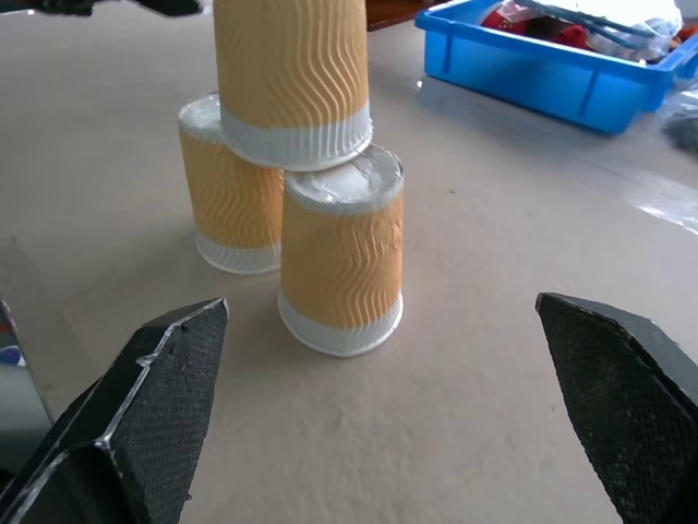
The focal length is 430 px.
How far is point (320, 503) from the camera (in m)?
0.169
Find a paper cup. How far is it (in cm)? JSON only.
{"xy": [291, 57], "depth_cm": 15.7}
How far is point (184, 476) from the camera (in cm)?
7.4
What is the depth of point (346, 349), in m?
0.217
